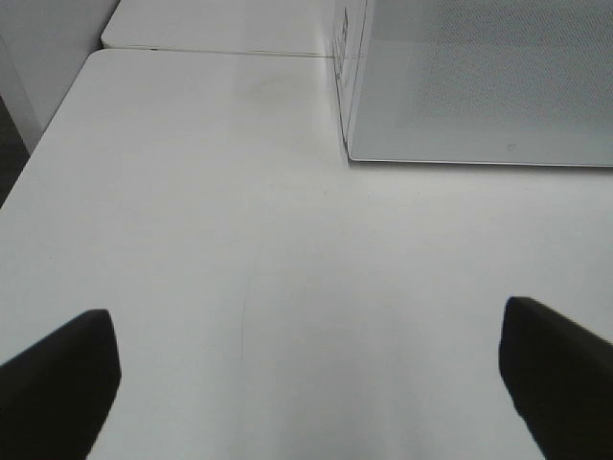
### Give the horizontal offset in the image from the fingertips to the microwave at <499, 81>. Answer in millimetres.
191 millimetres right.

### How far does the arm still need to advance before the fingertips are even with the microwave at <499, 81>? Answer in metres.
0.364 metres.

